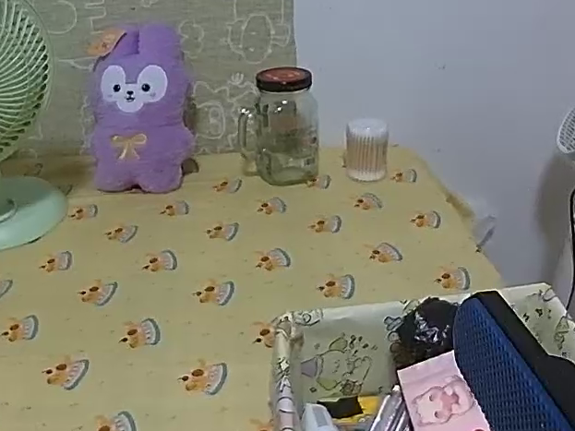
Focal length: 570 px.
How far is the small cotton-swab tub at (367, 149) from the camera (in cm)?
75.1
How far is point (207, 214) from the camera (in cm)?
67.6
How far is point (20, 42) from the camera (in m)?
0.552
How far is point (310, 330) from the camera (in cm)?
34.6
